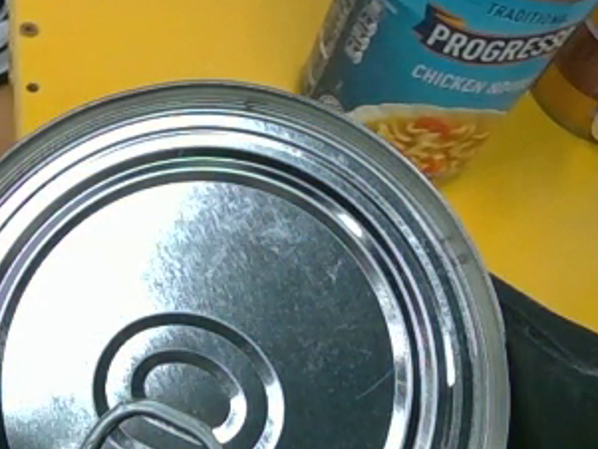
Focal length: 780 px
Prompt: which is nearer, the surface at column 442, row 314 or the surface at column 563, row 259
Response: surface at column 442, row 314

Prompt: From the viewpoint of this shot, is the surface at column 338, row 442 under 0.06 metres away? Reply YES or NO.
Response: NO

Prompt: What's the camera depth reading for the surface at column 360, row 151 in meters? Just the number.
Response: 0.109

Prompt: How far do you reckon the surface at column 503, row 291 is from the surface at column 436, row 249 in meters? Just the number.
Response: 0.021

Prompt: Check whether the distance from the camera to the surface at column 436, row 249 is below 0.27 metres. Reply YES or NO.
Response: YES

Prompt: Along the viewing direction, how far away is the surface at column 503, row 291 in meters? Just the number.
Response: 0.122

